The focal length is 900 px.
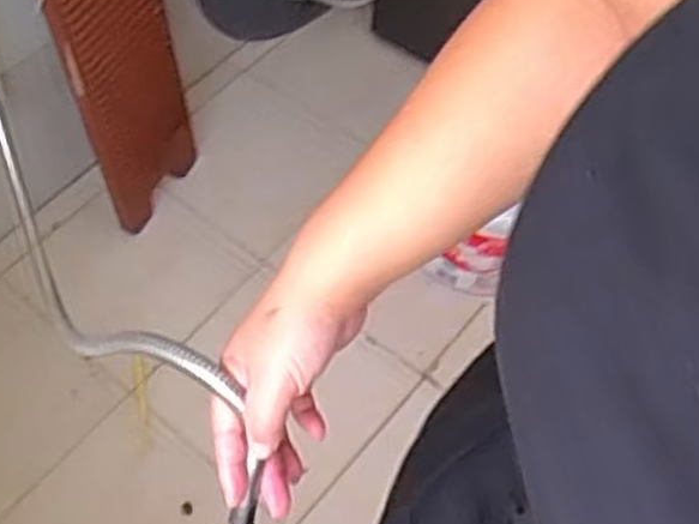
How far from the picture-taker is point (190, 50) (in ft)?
5.080

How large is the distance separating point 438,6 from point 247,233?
644 millimetres

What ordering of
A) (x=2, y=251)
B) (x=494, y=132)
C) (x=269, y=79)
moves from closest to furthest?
(x=494, y=132) → (x=2, y=251) → (x=269, y=79)

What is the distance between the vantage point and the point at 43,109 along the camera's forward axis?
1.270m

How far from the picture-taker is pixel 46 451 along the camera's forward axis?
1278 millimetres

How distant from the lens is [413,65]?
180.2 cm

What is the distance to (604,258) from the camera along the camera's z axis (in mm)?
211

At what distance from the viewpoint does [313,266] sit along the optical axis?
47.1cm

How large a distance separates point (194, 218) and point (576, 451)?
1278 mm

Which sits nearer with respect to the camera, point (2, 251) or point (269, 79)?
point (2, 251)

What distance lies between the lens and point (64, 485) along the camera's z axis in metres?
1.203

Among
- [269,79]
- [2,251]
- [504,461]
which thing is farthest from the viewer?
[269,79]

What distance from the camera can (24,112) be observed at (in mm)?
1252

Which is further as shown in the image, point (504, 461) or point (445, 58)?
point (445, 58)

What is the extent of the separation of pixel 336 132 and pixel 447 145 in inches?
42.20

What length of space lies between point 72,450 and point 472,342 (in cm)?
59.9

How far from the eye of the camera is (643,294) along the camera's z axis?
20.1 centimetres

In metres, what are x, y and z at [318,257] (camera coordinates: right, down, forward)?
(-0.017, -0.003, 0.470)

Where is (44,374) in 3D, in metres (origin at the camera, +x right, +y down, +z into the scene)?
(-0.467, 0.174, 1.335)

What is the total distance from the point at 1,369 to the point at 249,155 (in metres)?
0.526

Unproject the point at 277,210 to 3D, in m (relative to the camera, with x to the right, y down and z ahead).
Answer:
(-0.119, -0.084, 1.459)

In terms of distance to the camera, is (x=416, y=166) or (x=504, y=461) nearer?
(x=504, y=461)

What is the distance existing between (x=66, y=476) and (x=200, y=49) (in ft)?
2.539
